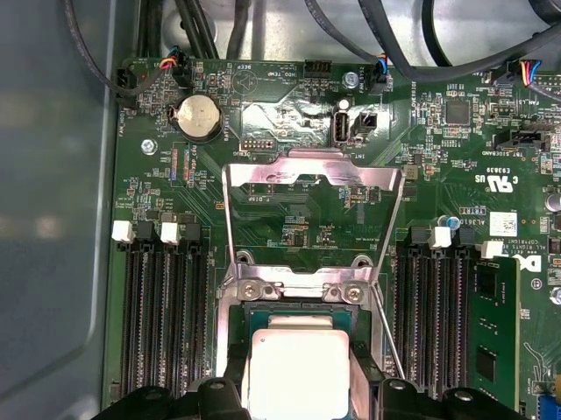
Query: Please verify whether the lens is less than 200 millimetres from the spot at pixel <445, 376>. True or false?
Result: True.
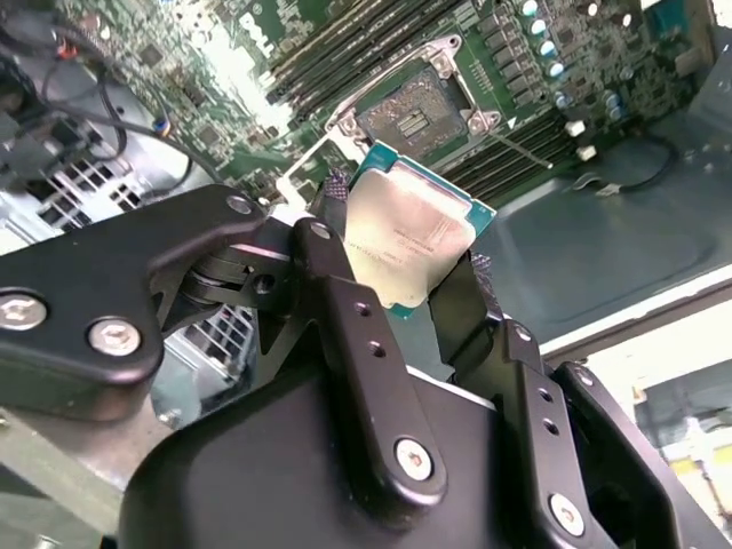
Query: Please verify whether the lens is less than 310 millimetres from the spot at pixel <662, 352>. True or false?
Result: False.
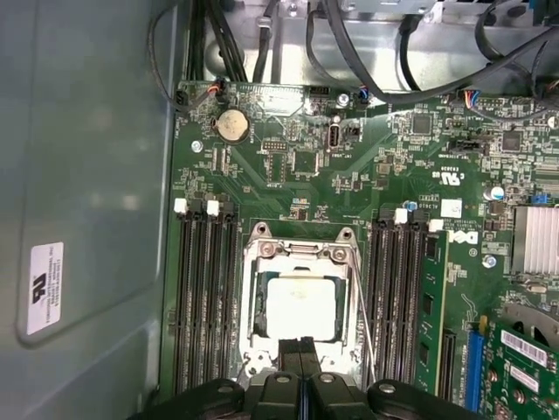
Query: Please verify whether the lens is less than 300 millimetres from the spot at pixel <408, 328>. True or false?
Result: True.
